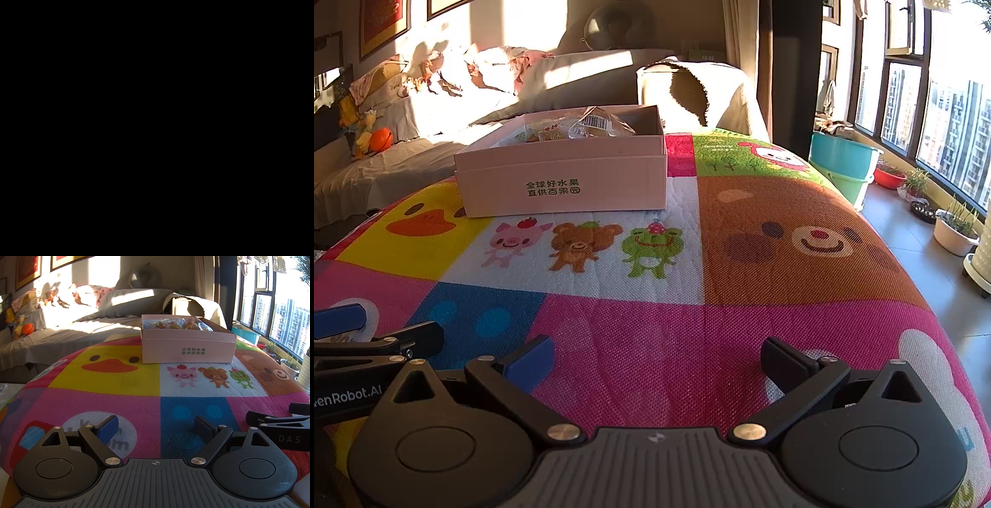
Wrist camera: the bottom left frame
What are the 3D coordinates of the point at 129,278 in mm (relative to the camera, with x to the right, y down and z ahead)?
(-259, -1056, 1147)

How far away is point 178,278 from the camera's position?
45.70 inches

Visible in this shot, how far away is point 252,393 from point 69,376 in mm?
320

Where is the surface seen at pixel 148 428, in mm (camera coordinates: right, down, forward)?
(-7, 48, 153)

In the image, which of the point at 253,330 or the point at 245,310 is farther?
the point at 245,310

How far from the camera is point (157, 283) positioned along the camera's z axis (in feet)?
3.77

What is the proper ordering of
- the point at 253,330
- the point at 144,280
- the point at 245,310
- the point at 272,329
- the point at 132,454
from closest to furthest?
the point at 132,454
the point at 144,280
the point at 272,329
the point at 253,330
the point at 245,310

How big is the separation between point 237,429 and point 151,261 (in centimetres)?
160.8

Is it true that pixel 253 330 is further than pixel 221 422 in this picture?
Yes

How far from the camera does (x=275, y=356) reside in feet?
5.67

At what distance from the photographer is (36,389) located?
19.6cm

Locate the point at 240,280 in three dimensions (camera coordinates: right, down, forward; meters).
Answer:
(2.200, -2.699, 2.550)

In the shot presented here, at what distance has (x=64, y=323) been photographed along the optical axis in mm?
1249

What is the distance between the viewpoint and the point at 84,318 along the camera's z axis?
1222 millimetres

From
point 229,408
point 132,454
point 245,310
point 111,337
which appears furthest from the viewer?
point 245,310

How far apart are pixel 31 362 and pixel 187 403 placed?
1.22 m

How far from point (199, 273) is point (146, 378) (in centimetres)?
114.5

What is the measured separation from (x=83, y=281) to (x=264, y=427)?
6.195 ft

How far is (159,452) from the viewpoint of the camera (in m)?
0.13

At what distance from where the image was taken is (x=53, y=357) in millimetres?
811

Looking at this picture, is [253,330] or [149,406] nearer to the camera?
[149,406]

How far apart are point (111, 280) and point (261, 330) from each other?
3.07 metres

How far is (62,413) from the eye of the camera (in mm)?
159
